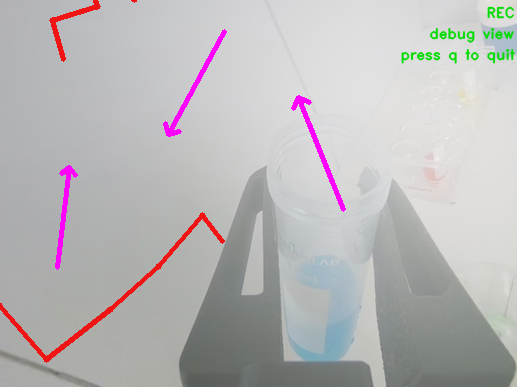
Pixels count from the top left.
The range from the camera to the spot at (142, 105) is 346 mm.
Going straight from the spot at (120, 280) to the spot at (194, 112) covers 178 mm.
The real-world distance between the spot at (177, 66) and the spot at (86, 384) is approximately 305 mm.
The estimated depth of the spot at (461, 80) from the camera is 549 mm.
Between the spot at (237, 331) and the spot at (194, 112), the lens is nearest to the spot at (237, 331).
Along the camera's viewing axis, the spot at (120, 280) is 363 mm out.
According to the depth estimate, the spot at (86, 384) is 355 mm from the camera.
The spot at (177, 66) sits 363 mm from the camera.
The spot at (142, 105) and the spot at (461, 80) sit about 467 mm from each other.
